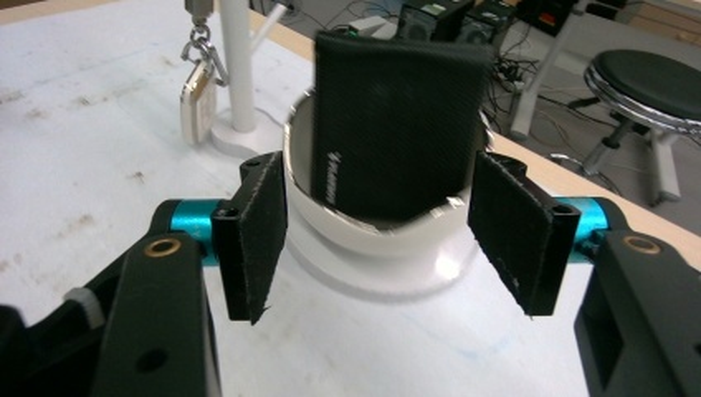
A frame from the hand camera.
Length of the straight line joining the spot at pixel 546,43 and the spot at pixel 541,379, in inches?
Answer:
~101.0 inches
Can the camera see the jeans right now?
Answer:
no
In three-dimensional space, how far apart are the spot at pixel 271,369 and the white bowl near 372,237, in inches?
Answer:
~3.8 inches
How far is the pale key tag from me, looking through this camera, in inches?
Answer:
~11.4 inches
